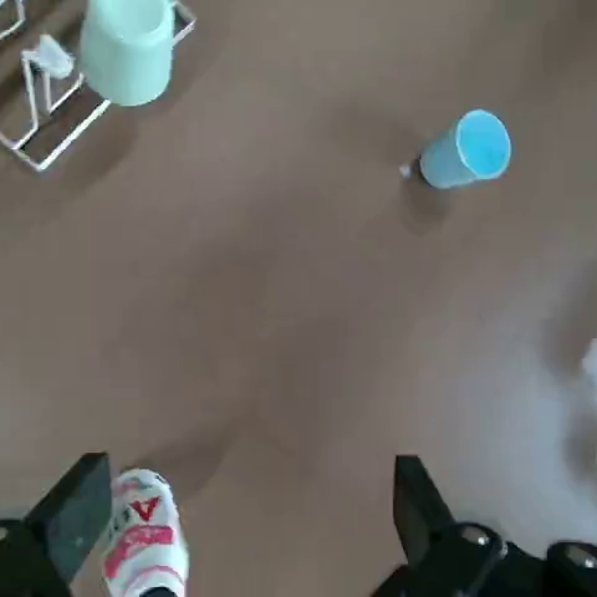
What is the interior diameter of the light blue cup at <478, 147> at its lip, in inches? 2.7
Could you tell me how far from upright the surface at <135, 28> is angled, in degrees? 86
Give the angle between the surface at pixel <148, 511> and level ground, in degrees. 88
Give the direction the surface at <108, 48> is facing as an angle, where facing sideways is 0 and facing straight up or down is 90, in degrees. 6
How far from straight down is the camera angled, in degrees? 22
